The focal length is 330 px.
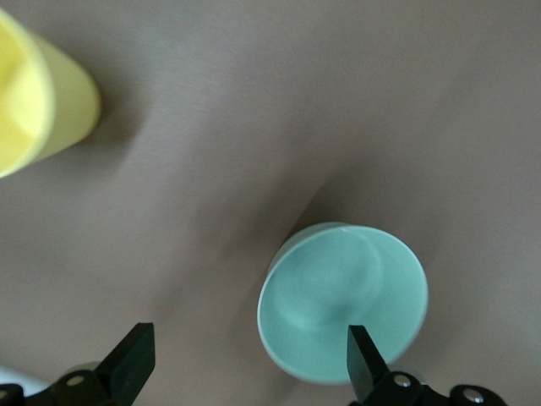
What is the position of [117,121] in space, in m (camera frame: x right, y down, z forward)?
(-0.098, -0.054, 0.207)

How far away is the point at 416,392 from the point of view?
9.8cm

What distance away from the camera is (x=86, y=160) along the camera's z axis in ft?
0.691

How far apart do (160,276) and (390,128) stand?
7.68 inches

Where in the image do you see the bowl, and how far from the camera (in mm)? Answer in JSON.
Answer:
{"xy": [342, 300], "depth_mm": 255}

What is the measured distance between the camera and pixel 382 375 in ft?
0.365

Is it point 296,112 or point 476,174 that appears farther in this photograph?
point 476,174

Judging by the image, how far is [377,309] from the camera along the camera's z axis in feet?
0.817

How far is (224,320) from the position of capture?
252 mm

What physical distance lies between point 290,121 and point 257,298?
13.3cm

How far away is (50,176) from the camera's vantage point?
210 mm

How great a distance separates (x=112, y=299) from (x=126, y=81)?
0.152 m

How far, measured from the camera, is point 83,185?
21.4cm

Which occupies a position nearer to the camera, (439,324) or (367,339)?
(367,339)

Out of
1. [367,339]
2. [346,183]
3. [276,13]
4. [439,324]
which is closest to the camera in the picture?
[367,339]

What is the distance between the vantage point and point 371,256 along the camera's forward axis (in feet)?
0.806

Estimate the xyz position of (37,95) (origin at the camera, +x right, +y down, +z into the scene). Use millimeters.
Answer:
(-138, -66, 191)

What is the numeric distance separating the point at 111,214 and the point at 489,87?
0.275 meters

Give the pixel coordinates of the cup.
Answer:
[38, 93]
